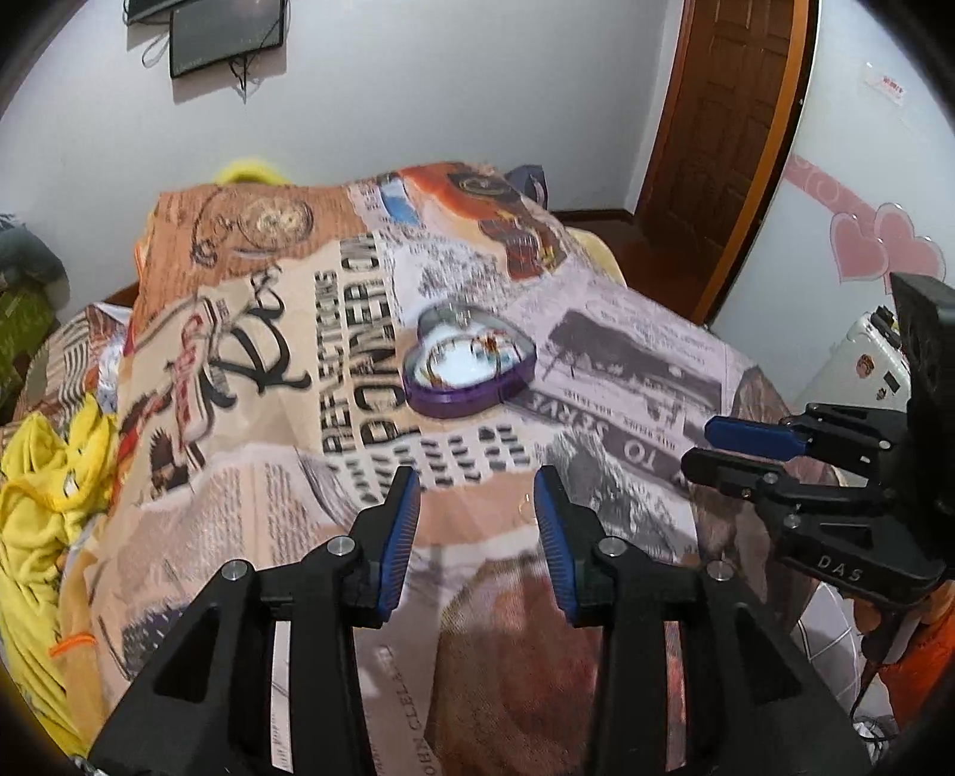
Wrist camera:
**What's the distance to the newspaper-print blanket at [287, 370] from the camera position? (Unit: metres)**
The newspaper-print blanket at [287, 370] sits about 0.274 m away.

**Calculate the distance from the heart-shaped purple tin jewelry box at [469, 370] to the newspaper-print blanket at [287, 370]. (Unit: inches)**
approx 5.9 in

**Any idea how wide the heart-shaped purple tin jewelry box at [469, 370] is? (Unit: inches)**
Approximately 3.7 in.

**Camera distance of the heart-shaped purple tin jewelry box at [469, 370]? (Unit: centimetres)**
About 27.5 cm.

